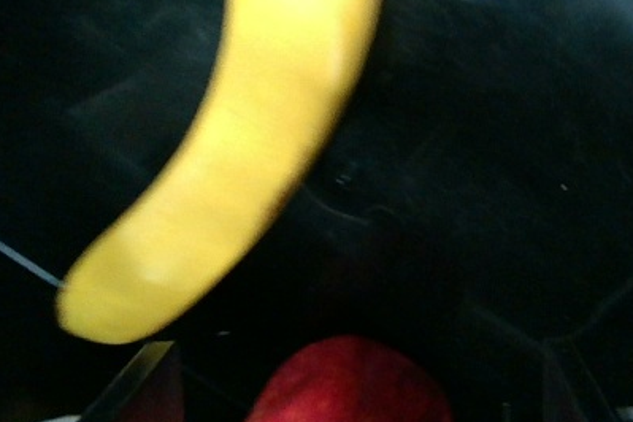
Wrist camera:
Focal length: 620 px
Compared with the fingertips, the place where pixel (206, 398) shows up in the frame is lower.
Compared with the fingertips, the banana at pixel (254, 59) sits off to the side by 0.027 meters to the left.
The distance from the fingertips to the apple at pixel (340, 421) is 0.024 meters.
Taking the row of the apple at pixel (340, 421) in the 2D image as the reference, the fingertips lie above it.
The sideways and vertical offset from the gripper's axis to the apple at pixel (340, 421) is 0.008 meters to the left and 0.023 meters down.
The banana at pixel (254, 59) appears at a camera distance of 0.152 meters.
